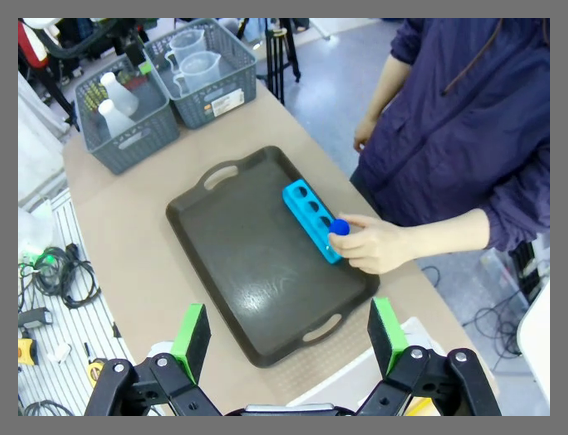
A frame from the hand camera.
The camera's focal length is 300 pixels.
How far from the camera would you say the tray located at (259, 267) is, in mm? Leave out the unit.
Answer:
585
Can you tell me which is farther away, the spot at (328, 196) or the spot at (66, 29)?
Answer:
spot at (66, 29)
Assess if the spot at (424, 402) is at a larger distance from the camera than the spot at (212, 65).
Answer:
No
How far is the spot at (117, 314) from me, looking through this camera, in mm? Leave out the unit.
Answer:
555
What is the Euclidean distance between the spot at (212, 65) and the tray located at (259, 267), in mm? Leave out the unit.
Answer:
477
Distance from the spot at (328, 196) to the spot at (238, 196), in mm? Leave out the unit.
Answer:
194
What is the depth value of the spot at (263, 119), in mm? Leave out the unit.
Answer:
721
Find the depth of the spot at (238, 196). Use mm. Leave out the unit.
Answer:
641
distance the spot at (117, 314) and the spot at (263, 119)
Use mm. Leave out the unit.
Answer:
568
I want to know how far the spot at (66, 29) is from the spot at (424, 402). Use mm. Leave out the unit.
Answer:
2105
